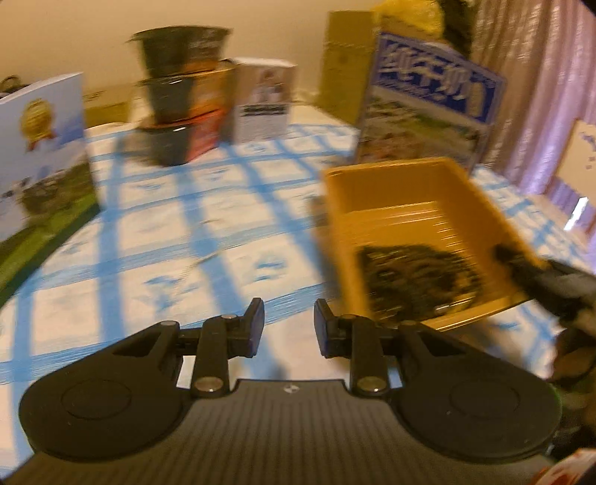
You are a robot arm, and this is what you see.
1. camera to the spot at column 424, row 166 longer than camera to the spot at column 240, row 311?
Yes
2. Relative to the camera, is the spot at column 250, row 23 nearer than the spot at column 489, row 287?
No
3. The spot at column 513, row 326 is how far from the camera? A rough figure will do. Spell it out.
Twenty-six centimetres
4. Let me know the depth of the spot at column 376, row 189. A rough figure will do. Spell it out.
Thirty-nine centimetres
